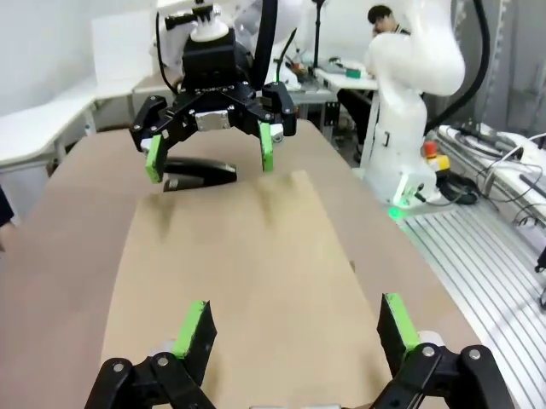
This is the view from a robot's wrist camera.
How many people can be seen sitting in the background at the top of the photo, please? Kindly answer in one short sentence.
There is one person sitting in the background.
Distance of the spot at <247, 281> from the lens? (in millimetres) Leave out the unit.
221
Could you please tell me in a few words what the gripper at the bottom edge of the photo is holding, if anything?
Nothing, it is empty.
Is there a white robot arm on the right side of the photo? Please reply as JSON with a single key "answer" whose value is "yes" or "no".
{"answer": "yes"}
